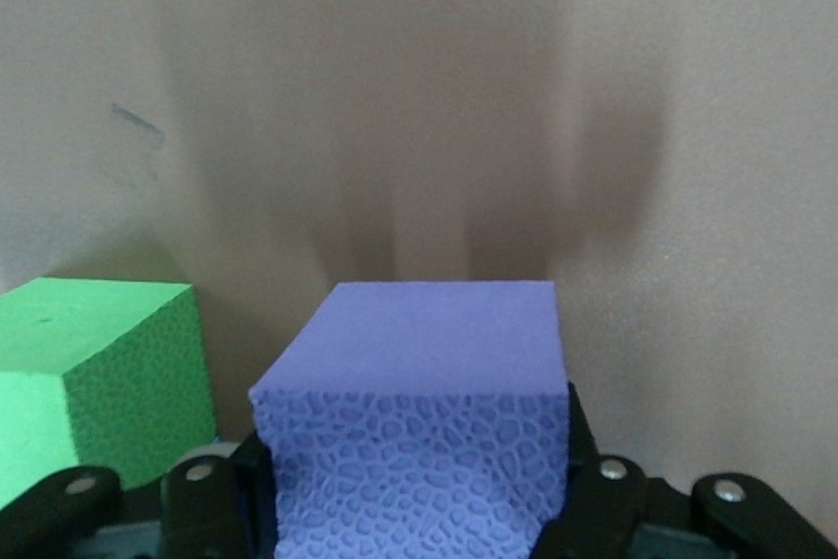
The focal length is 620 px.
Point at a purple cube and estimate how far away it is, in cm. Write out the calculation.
Pixel: (411, 414)
Edge pixels: (258, 428), (567, 428)
Span in the image = 567 − 258 = 309 px
Real span ≈ 6.0 cm
Distance from the camera = focal length × real span / span in the image = 620 × 6.0 / 309 = 12.0 cm
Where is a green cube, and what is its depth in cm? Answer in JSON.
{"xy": [82, 371], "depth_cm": 16.1}
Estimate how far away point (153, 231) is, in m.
0.207
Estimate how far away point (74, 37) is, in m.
0.193
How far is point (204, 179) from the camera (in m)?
0.199
